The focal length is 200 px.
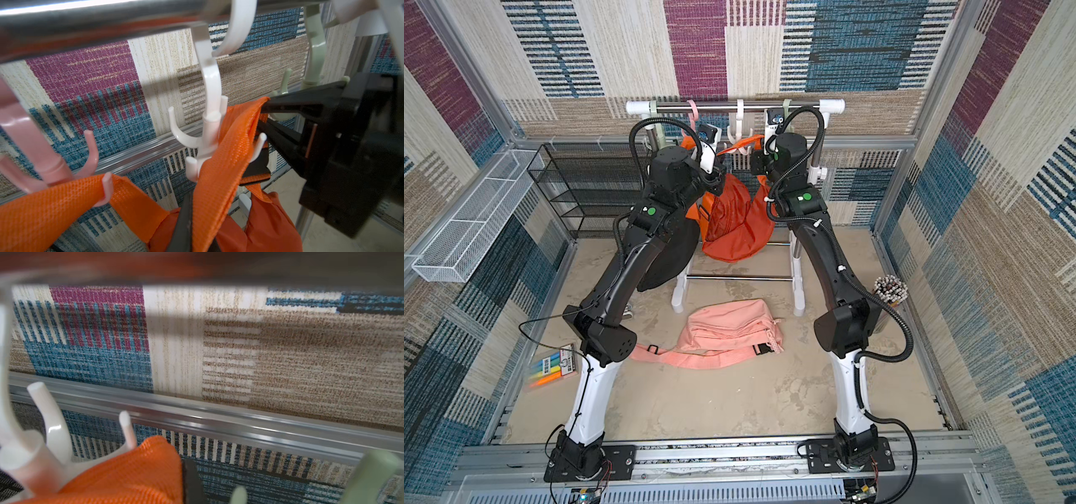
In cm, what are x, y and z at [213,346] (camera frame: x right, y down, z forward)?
(1.4, -3.9, 26.2)

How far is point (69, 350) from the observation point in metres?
0.293

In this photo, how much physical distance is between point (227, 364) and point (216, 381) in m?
0.031

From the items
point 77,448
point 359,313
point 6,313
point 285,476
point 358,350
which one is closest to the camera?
point 6,313

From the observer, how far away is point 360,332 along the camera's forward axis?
235 millimetres

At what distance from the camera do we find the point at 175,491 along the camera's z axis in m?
0.077

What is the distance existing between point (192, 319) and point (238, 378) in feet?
0.318

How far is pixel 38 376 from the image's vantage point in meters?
0.310

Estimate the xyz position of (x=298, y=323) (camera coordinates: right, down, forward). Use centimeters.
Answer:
(10.6, -5.8, 23.6)

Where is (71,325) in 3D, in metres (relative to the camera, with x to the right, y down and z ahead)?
(-0.189, -0.070, 0.269)

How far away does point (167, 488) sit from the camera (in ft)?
0.254

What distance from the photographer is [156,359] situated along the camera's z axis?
283 millimetres

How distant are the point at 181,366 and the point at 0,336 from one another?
0.223 m

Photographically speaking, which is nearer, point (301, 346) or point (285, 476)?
point (301, 346)

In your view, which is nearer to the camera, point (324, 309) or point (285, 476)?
point (324, 309)

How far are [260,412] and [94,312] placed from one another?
0.823 ft

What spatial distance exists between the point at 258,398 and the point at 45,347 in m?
0.332

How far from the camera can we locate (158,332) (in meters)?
0.260

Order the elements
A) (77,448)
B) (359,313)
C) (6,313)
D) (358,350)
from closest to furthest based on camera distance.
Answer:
1. (6,313)
2. (359,313)
3. (358,350)
4. (77,448)

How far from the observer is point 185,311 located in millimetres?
242

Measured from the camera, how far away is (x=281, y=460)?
35.0cm

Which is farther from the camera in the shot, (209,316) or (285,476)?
(285,476)

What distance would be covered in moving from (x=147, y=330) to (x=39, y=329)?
0.177 m
